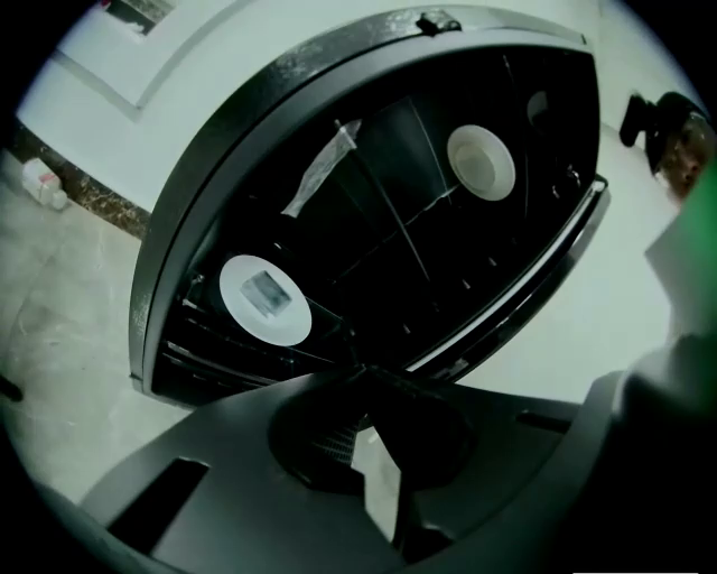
- Would point (x=351, y=190) be more than 70 cm from the camera in this shot? (Y/N)
- N.
- Compute the depth of point (x=475, y=185) in camera coordinates.
- 26.8 cm.
- Work out how far point (x=426, y=160) is from the camera's viewpoint.
- 32.2 cm.
- Does point (x=476, y=145) lie farther from the camera than point (x=420, y=382)? (Y/N)
- Y.
- the depth at point (x=342, y=148)?
- 10.1 cm.
- How far from the camera would you say point (x=506, y=338) is?
- 22.9 cm.
- what is distance between point (x=426, y=160) and point (x=420, y=382)
- 43.2 cm.
